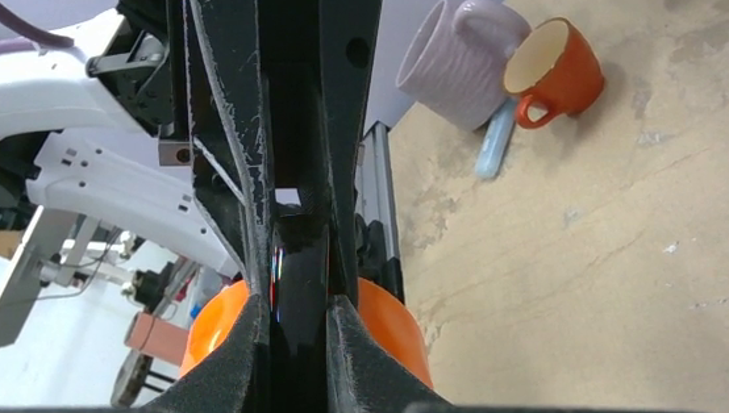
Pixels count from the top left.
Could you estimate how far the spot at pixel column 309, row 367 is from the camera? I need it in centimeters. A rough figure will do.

Roughly 12 centimeters.

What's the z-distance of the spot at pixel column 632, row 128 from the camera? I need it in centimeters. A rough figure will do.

About 41 centimeters from the camera.

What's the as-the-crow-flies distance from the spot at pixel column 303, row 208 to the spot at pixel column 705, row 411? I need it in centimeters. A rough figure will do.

My estimate is 24 centimeters.

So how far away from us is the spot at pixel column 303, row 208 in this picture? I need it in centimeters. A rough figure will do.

I'd say 16 centimeters.

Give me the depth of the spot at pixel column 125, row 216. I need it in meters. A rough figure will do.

It's 0.50 meters away.

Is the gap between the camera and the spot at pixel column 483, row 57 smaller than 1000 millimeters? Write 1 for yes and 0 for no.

1

